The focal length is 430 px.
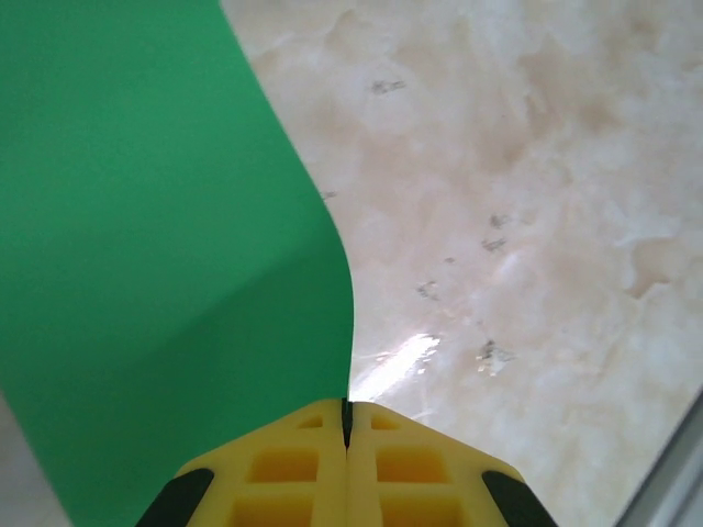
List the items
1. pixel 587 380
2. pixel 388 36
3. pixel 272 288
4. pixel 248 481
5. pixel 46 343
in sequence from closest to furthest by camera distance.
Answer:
pixel 248 481 < pixel 46 343 < pixel 272 288 < pixel 388 36 < pixel 587 380

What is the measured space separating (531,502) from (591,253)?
176 millimetres

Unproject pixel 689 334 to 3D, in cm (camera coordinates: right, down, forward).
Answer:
(18.4, 3.6, 22.7)

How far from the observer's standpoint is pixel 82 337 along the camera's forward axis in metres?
0.115

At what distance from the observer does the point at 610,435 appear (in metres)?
0.198

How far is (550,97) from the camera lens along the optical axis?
0.199 meters

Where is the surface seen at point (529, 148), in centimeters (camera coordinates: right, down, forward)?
(8.3, -5.3, 19.2)

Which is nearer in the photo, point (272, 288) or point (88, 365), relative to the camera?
point (88, 365)

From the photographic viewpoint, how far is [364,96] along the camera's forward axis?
0.160m

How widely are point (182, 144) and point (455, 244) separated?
105mm

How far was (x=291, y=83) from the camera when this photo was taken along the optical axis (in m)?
0.149

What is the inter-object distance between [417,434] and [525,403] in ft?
0.409

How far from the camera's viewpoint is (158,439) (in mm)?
121

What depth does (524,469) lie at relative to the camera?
0.579ft

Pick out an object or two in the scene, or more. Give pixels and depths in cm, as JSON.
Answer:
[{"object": "bright glare", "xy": [401, 363], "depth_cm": 15.8}]

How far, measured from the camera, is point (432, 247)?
167 mm

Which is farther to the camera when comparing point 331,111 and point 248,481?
point 331,111
